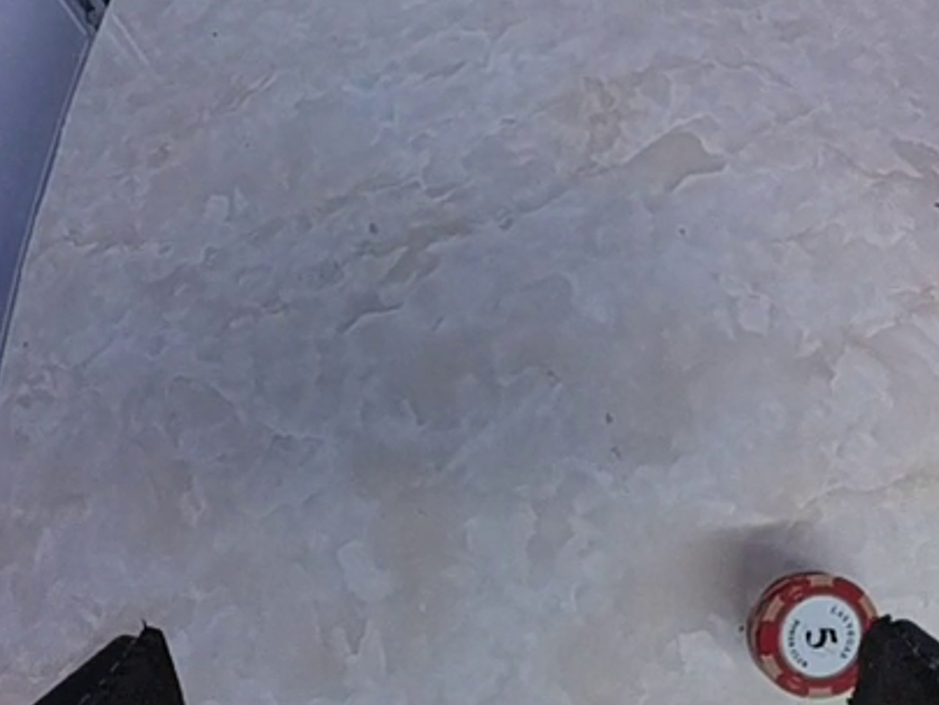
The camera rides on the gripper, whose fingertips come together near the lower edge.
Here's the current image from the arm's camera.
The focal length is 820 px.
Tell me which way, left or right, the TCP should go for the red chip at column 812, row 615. right
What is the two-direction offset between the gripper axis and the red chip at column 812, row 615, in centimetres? right 9.6cm; down 10.8cm
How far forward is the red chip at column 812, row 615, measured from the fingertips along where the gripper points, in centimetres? 9.7cm
